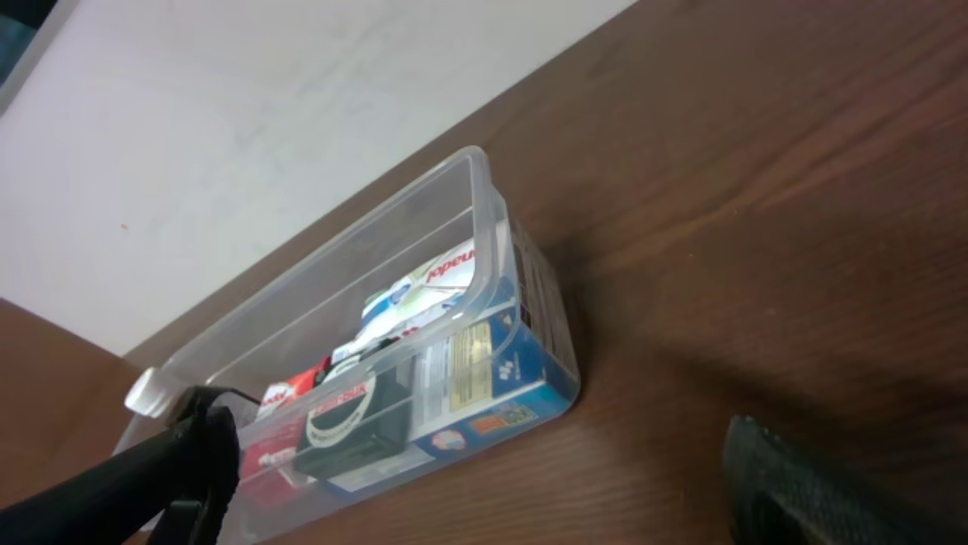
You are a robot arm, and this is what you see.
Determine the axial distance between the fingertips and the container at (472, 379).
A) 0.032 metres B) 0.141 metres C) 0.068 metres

B)

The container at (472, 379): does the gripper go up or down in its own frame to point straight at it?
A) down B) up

A)

